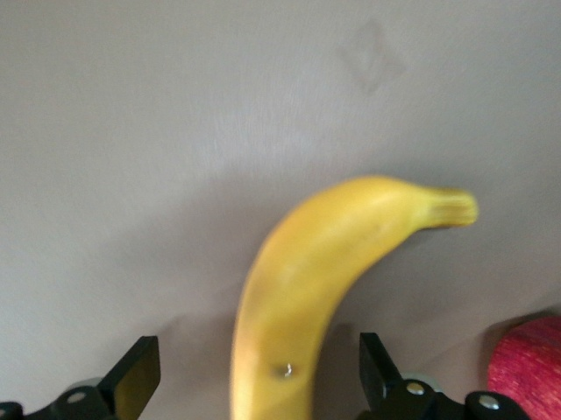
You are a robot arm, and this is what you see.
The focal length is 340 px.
<question>Determine whether the apple near 529,368 is positioned at a distance of less than 7 cm from the camera. Reply YES or NO.</question>
<answer>NO</answer>
<question>i need the depth for the banana near 308,280</question>
<answer>about 12.8 cm</answer>
<question>Estimate the distance between the camera and the spot at 50,188.</question>
<answer>about 16.1 cm</answer>
<question>In this picture, how far from the camera is the spot at 401,113?</question>
<answer>about 16.2 cm</answer>
<question>What's the distance to the spot at 500,145 from the camera position?</question>
<answer>about 16.5 cm</answer>
<question>Checking: how far is the spot at 542,168 from my camera right now?</question>
<answer>about 16.6 cm</answer>
